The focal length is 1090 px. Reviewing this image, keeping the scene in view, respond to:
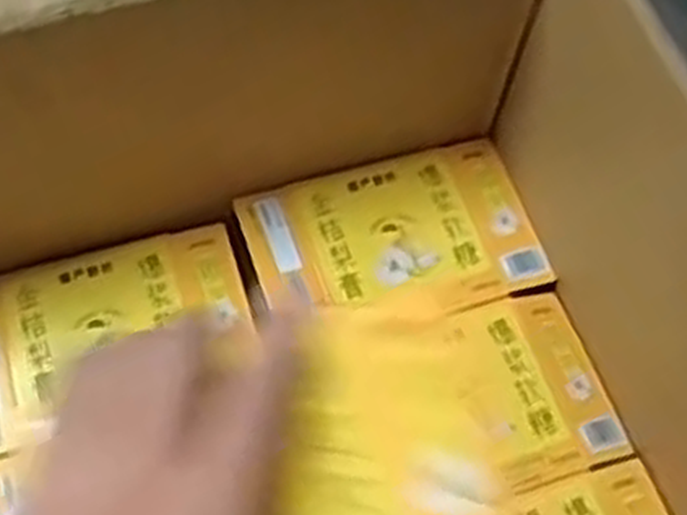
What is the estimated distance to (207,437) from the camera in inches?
12.65

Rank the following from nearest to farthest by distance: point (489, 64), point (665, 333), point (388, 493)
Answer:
point (388, 493) < point (665, 333) < point (489, 64)

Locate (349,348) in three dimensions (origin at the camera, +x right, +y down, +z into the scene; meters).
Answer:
(0.002, 0.028, 0.339)

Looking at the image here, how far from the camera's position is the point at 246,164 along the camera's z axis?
68.0cm

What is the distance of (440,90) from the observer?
641 millimetres

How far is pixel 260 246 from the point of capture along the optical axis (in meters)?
0.640

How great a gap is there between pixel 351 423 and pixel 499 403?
0.947ft

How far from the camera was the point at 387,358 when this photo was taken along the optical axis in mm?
336

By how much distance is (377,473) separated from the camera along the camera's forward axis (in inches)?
13.26

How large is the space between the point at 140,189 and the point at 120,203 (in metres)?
0.015

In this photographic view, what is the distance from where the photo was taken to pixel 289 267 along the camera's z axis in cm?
63.4

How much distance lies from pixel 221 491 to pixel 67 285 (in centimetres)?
34.8

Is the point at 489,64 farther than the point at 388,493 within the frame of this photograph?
Yes

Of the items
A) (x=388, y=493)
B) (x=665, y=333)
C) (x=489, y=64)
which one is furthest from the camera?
(x=489, y=64)

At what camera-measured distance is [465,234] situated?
2.175ft

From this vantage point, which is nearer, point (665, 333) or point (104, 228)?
point (665, 333)

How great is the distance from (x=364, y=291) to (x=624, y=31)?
0.218 meters

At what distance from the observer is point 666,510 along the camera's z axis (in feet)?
1.982

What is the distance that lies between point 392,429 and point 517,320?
1.025 ft

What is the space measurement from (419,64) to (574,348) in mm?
188

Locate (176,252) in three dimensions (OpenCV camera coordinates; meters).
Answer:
(-0.101, -0.003, 0.649)

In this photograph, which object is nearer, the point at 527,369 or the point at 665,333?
the point at 665,333

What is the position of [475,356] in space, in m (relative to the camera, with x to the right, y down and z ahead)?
(0.073, 0.055, 0.622)
